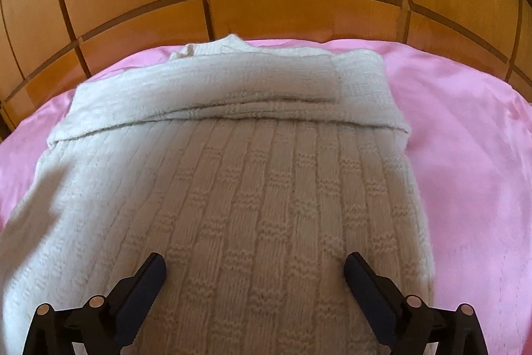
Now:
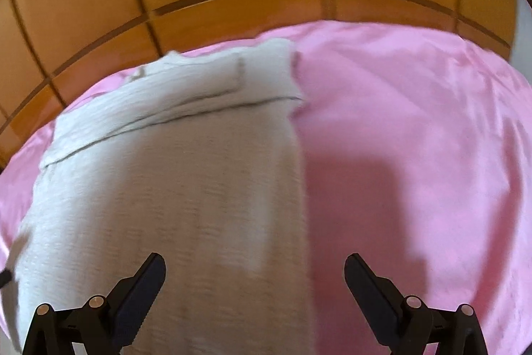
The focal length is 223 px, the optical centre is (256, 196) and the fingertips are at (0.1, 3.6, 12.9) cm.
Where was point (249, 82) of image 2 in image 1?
[347, 94]
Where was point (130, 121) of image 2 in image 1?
[179, 107]
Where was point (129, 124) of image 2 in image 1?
[177, 111]
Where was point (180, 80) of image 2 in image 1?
[253, 69]
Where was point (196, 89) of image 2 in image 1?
[280, 85]
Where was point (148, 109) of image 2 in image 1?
[207, 97]
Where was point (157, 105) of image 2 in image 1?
[220, 94]
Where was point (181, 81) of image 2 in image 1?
[255, 71]
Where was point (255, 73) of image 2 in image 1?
[354, 86]
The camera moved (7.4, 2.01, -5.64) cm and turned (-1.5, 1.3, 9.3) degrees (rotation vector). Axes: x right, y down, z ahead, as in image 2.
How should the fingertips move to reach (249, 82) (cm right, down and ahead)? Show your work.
Match in image 1: (347, 94)
Lens distortion: too large to triangulate
Depth ≈ 24.4 cm
Right of the camera ≈ -0.8 cm
Down from the camera ≈ -13.7 cm
From the fingertips = (right, down, depth) - fingertips = (-0.8, -13.7, 24.4) - (0.1, 3.6, 12.9) = (-0.9, -17.3, 11.5) cm
Between the fingers? no
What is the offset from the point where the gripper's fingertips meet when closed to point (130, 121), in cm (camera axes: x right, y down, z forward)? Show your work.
Match in image 1: (179, 107)
Lens distortion: too large to triangulate
Depth ≈ 23.2 cm
Right of the camera ≈ -15.5 cm
Down from the camera ≈ -9.2 cm
From the fingertips = (right, down, depth) - fingertips = (-15.5, -9.2, 23.2) - (0.1, 3.6, 12.9) = (-15.6, -12.8, 10.3) cm
Between the fingers? no
